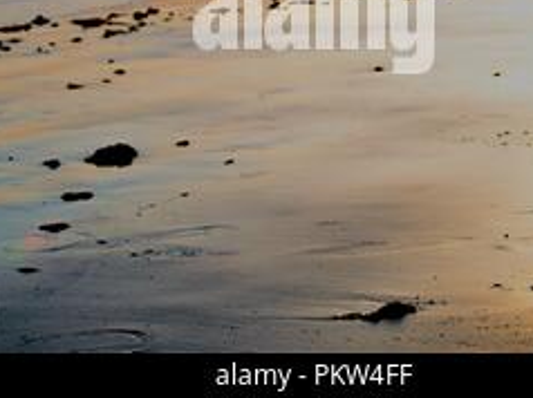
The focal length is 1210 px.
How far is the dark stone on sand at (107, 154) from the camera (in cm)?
877.0
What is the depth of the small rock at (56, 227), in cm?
707.4
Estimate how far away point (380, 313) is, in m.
5.541
